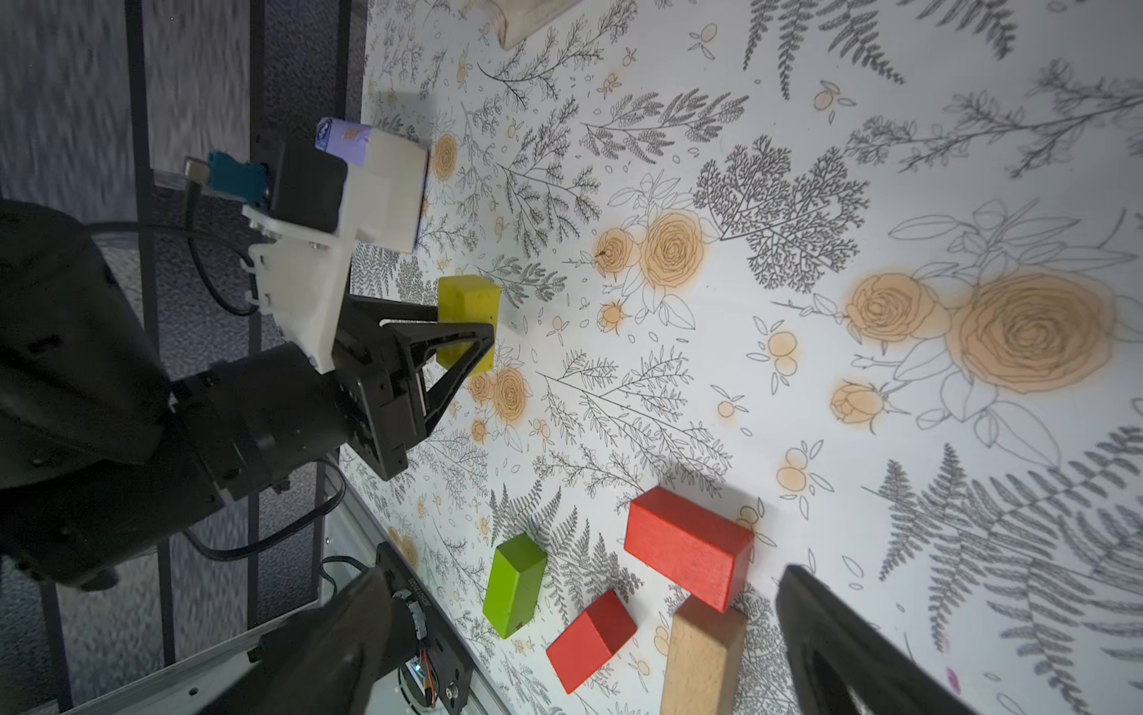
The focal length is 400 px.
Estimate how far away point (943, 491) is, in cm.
15.9
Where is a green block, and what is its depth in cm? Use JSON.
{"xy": [521, 559], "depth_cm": 30.0}
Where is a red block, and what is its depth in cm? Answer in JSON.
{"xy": [692, 544], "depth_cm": 19.9}
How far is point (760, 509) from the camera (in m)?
0.205
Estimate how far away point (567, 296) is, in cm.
28.3
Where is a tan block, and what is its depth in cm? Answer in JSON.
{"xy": [708, 634], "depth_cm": 19.6}
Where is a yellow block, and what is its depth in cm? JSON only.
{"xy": [466, 296], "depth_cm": 25.3}
